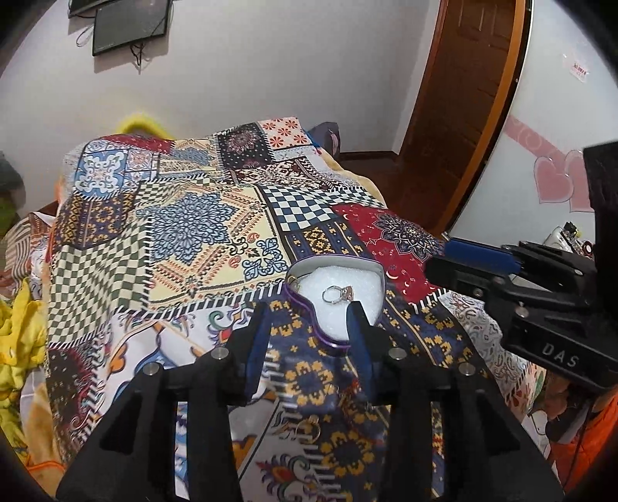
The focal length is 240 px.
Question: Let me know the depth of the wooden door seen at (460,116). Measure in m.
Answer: approx. 1.295 m

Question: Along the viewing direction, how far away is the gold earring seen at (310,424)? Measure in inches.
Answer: approx. 6.0 in

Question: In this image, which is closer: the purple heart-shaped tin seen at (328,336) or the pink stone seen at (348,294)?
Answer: the purple heart-shaped tin

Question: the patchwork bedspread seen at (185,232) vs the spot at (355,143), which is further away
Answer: the spot at (355,143)

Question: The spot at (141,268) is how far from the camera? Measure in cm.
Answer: approx. 24.0 cm

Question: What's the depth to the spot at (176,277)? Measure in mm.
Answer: approx. 235 mm

